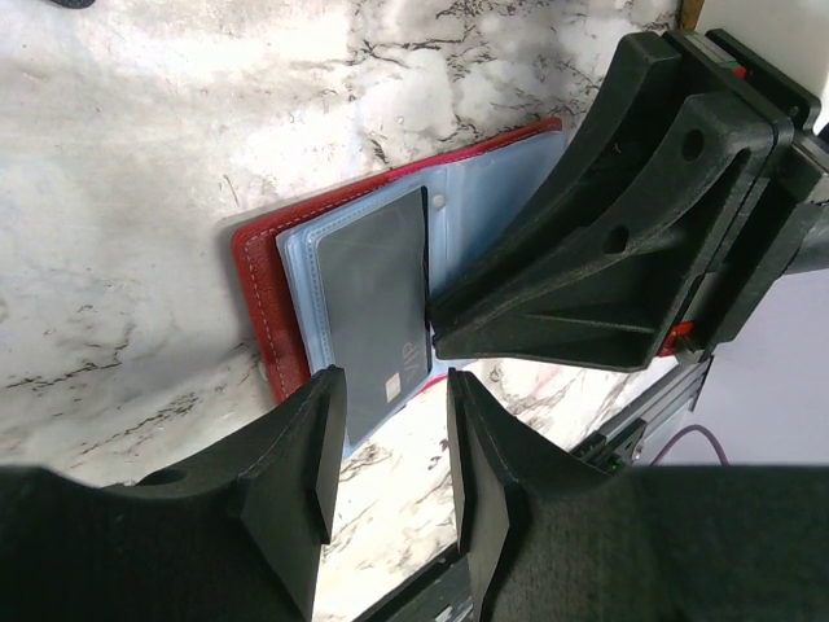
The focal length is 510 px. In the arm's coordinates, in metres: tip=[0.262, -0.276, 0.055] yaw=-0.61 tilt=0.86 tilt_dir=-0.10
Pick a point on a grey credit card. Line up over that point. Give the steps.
Grey credit card: at (372, 268)
Where the gripper would land: (334, 344)
Offset right in the image ≈ 0.018 m
Offset up in the image ≈ 0.021 m
Image right, in the arm's axes = (cos(yaw), sin(yaw)) = (cos(-0.61), sin(-0.61)) = (0.820, -0.573)
Image up, in the arm's axes = (-sin(yaw), cos(yaw)) = (0.573, 0.820)
Move = offset right × image right + offset up × image up = 0.018 × (0.820, -0.573) + 0.021 × (0.573, 0.820) = (0.027, 0.007) m
Target = tip + move = (0.262, -0.276) + (0.027, 0.007) = (0.289, -0.269) m
Length of the move = √(0.027² + 0.007²) = 0.028 m
Already lined up (within 0.02 m)? 0.028 ≥ 0.02, so no
